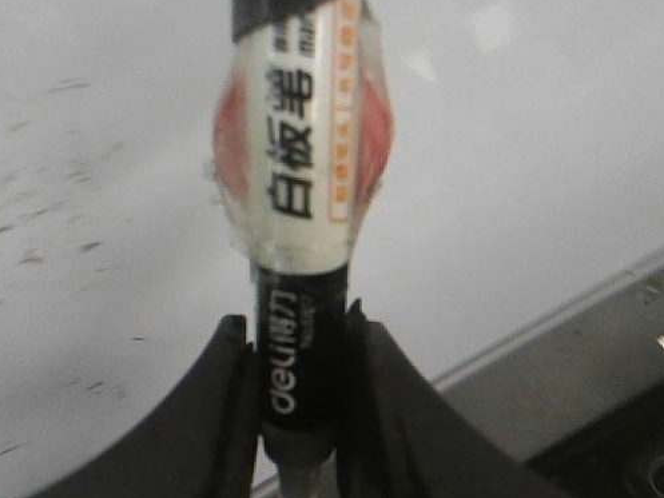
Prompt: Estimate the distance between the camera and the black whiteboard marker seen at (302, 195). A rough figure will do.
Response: 10 cm.

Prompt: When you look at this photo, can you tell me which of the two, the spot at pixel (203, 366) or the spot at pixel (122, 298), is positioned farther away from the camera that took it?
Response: The spot at pixel (122, 298).

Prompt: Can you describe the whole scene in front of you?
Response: A black and white marker with Chinese text and the brand name deli is between my dark gripper fingers, with something clear and reddish showing on either side of it. Behind it is a pale, slightly shiny surface with dark smudges on the left. A grey and dark area lies beyond the surface's edge at the lower right.

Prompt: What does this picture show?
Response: It shows a close-up of a deli whiteboard marker between my dark gripper fingers, in front of a smudged pale surface.

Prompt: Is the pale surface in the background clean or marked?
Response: Marked with dark smudges

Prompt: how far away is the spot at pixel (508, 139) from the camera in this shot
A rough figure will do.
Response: 29 cm.

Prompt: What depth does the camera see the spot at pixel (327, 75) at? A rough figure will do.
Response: 9 cm.

